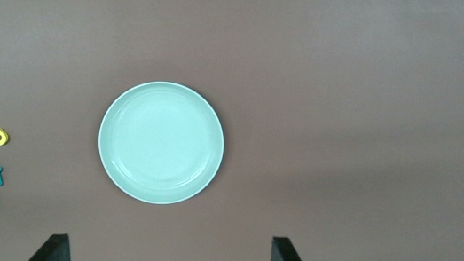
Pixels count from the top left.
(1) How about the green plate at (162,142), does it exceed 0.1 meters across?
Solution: Yes.
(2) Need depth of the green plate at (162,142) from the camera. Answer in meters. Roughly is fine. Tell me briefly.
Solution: About 0.57 meters.
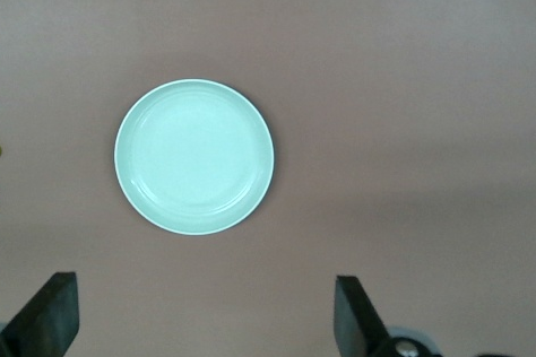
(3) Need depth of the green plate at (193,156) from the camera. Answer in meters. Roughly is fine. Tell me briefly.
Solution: About 0.57 meters.
